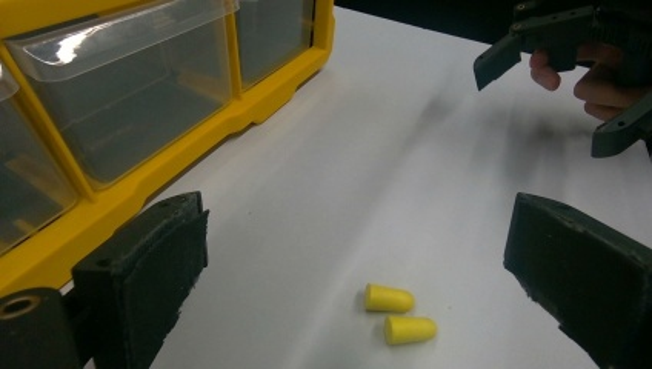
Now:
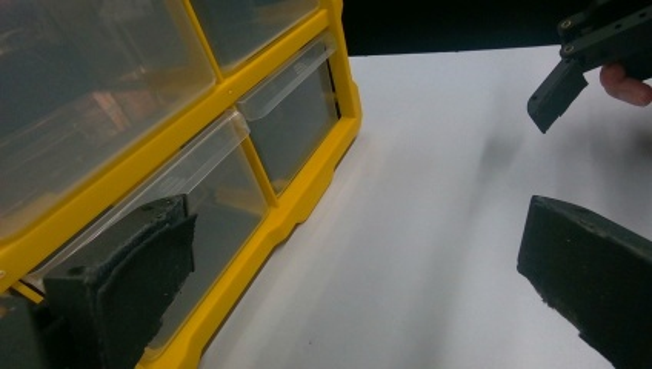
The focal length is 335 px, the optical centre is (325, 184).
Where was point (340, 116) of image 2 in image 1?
[312, 45]
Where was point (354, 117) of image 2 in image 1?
[324, 50]
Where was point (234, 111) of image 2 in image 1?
out of view
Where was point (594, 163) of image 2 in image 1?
[505, 136]
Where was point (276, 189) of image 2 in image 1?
[242, 84]
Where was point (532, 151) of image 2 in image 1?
[464, 117]
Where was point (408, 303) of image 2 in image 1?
[339, 200]
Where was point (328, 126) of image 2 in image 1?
[298, 50]
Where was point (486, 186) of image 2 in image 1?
[422, 133]
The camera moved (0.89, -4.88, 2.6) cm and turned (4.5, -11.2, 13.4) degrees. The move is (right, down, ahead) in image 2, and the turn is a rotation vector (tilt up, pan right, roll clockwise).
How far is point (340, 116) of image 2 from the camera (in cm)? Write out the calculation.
Match in image 1: (312, 45)
Lens distortion: small
Without the rotation = (312, 45) rotated by (-4.5, 11.2, -13.4) degrees = (349, 74)
Parallax in y = 74 - 116 = -42 px
Pixels from centre = 74 - 184 = -110 px
Depth = (focal length * move down - pixels from centre * move ahead) / parallax = (335 * (-4.88) - (-110) * 2.6) / (-42) = (-1634.8 - (-286)) / (-42) = -1348.8 / (-42) = 32.1 cm
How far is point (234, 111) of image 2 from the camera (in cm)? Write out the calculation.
Match in image 1: out of view, so can't triangulate
Estimated depth: about 18.5 cm
